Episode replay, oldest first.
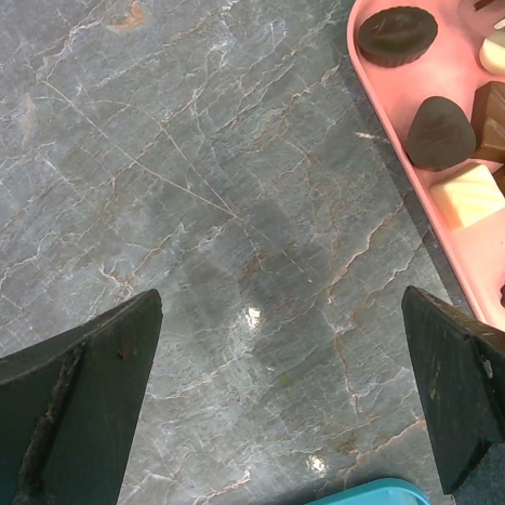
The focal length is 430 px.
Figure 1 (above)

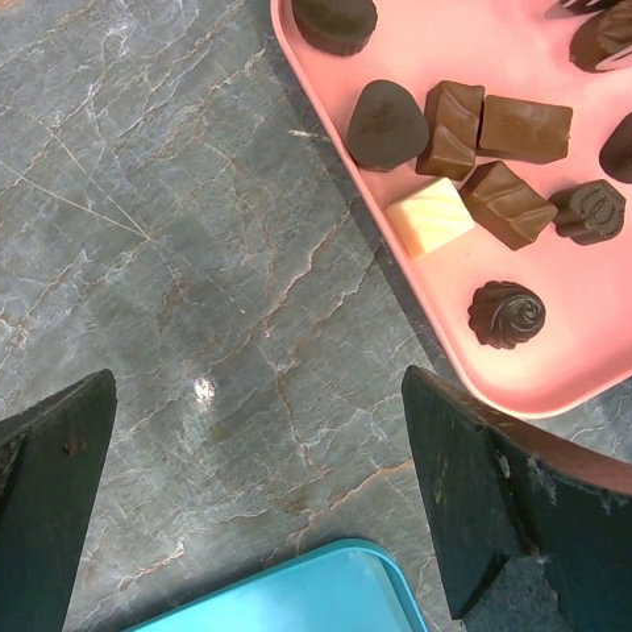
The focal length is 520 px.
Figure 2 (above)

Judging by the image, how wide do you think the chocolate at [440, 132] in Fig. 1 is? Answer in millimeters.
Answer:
31 mm wide.
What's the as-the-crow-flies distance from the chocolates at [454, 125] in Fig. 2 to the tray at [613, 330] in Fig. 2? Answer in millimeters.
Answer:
I get 112 mm.
